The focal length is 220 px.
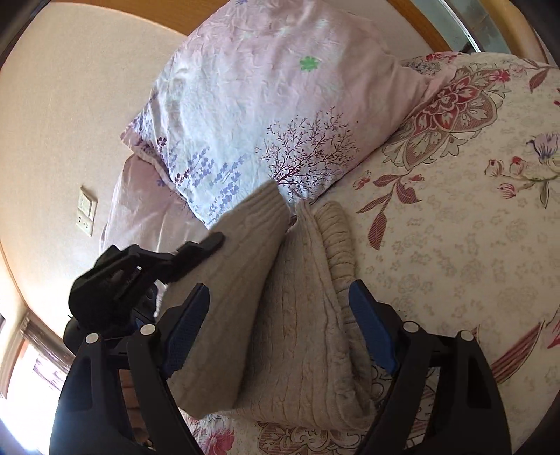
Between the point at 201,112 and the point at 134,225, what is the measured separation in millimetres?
263

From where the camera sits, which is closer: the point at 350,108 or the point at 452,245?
the point at 452,245

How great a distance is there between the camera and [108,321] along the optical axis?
0.396 ft

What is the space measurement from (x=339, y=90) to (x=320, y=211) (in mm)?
137

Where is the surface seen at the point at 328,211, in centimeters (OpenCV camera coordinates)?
(4.9, -1.6, 21.4)

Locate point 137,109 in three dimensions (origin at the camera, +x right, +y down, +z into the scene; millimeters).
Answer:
(-326, -269, 358)

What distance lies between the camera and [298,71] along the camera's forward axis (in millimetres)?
203

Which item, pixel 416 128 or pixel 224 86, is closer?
pixel 416 128

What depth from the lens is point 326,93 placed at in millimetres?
201

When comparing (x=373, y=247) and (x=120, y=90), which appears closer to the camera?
(x=373, y=247)

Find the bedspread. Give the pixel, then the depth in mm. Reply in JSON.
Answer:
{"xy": [455, 228], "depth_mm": 102}

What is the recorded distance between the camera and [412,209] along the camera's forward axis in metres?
0.145

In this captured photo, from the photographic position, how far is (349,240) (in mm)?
186

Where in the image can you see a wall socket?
[86, 210]

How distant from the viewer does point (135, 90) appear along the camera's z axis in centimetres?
33.3

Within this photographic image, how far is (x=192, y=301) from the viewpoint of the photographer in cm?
9.1

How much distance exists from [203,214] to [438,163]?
33.2 cm

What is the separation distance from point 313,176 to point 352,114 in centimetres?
8.8

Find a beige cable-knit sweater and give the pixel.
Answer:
[308,308]

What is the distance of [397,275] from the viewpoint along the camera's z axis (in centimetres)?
12.5
